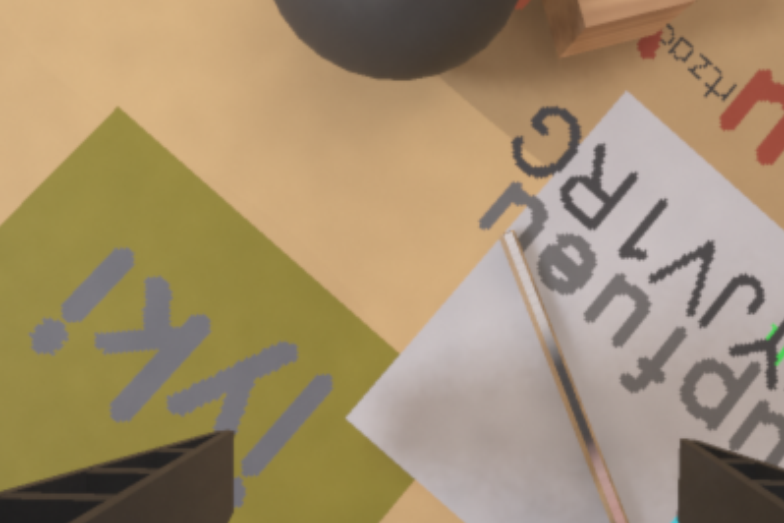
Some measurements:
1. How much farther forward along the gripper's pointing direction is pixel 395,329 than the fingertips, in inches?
That'd be 1.0 inches.
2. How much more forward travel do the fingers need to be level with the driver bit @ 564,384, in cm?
Something like 2.5 centimetres.
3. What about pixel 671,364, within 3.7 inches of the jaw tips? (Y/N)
Y.
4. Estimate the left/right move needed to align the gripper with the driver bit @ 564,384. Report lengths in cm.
2.1 centimetres right.
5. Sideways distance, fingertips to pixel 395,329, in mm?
Something like 12 millimetres left.
